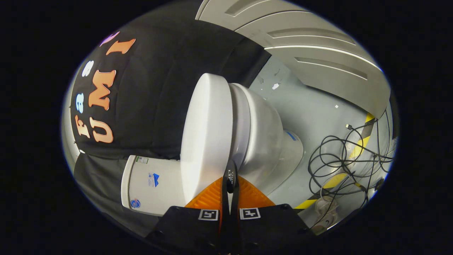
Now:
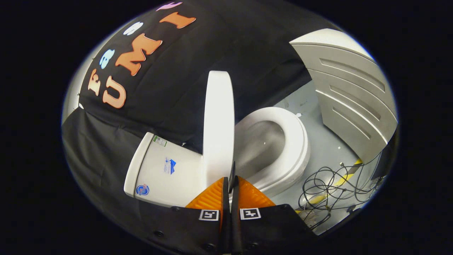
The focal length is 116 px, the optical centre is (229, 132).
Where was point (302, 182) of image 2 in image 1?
[306, 164]
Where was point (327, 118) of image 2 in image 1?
[302, 76]
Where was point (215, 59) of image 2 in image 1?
[168, 66]
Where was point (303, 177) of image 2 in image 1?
[305, 157]
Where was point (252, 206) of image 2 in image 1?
on the gripper
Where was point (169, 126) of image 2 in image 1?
[161, 141]
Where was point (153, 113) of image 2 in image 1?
[141, 135]
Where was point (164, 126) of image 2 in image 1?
[157, 142]
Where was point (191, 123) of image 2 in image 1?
[179, 131]
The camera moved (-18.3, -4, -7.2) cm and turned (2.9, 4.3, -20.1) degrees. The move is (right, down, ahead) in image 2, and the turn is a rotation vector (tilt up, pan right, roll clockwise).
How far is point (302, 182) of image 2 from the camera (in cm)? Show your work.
Same point in image 1: (306, 164)
Lens distortion: too large to triangulate
Depth ≈ 51.5 cm
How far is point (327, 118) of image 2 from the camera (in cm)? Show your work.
Same point in image 1: (302, 76)
Lens distortion: too large to triangulate
Depth ≈ 43.3 cm
